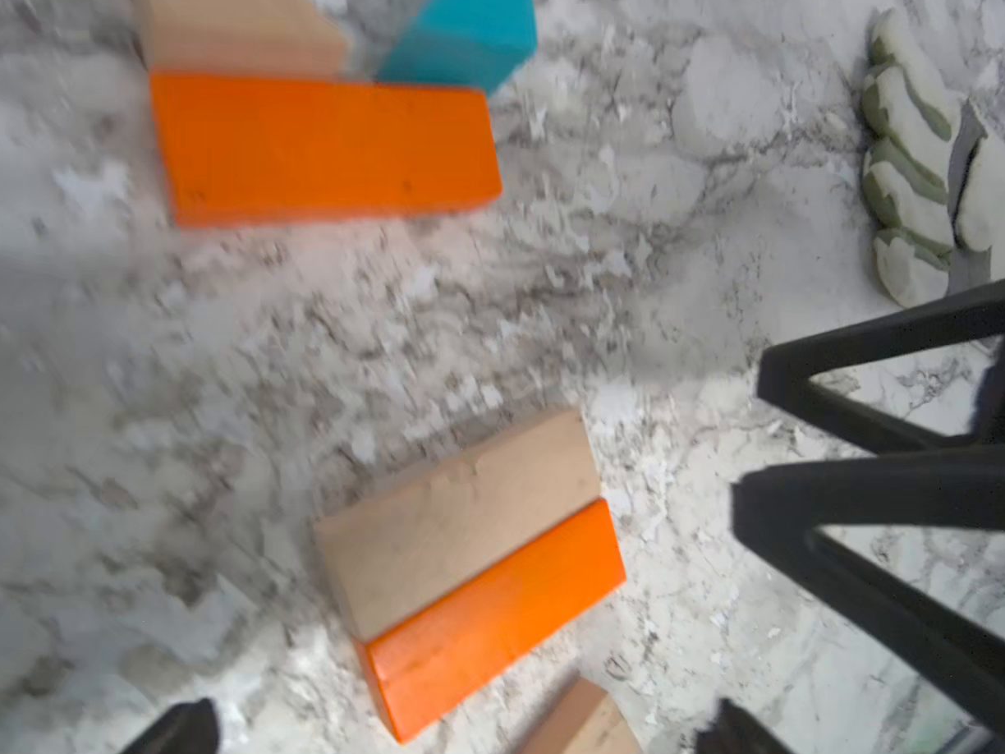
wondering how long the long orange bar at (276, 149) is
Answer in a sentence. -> Judging from the image, the long orange bar at (276, 149) is about 8.9 centimeters long.
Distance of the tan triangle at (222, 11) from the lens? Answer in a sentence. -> The camera sees the tan triangle at (222, 11) at a depth of 11.9 centimeters.
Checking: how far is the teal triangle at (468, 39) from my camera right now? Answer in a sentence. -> Seen from the camera, the teal triangle at (468, 39) lies at a depth of 14.4 centimeters.
